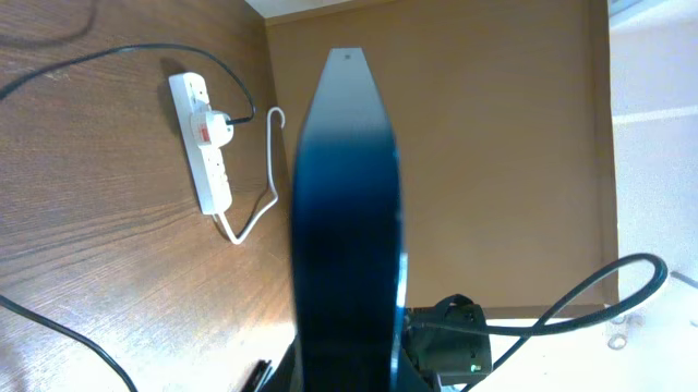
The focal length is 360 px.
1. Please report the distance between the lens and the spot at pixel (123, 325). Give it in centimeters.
36.6 cm
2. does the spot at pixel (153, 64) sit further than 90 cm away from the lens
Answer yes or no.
no
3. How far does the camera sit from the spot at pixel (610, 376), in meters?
2.146 m
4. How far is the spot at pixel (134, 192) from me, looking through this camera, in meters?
0.402 m
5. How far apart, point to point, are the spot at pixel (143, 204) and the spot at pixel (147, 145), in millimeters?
75 mm
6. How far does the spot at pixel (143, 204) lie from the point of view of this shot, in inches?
16.3 in
